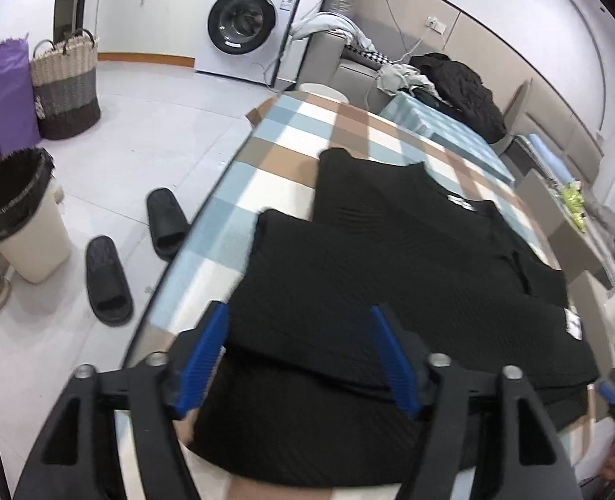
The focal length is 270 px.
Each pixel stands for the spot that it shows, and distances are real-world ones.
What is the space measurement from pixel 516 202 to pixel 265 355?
79.6 centimetres

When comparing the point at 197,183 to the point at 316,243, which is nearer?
the point at 316,243

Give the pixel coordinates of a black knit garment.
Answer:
(384, 276)

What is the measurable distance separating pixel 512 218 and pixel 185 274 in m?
0.67

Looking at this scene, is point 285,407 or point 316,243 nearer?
point 285,407

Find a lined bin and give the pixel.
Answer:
(13, 215)

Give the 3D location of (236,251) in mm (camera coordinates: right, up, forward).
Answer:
(-63, -2, 234)

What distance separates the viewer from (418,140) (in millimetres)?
573

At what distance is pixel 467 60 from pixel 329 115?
255.7 cm

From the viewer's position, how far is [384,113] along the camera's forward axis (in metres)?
1.58

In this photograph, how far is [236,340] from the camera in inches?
6.48

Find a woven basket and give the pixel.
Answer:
[65, 84]

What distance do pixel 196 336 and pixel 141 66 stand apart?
8.953 ft

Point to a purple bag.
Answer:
(6,92)

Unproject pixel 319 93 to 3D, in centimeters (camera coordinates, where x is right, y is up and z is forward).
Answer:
(8.5, 98.1, 148.7)

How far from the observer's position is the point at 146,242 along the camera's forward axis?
0.78 meters

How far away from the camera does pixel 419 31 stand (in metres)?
1.71

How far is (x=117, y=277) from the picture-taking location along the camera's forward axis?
63.7 cm

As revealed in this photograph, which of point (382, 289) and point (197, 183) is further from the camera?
point (197, 183)

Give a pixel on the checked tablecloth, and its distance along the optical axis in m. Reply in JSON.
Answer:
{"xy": [288, 154], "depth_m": 0.354}

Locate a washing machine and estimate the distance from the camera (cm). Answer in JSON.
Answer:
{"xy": [244, 18], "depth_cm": 146.5}

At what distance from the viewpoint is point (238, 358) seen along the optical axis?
16.8 centimetres

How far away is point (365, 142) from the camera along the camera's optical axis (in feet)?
1.50
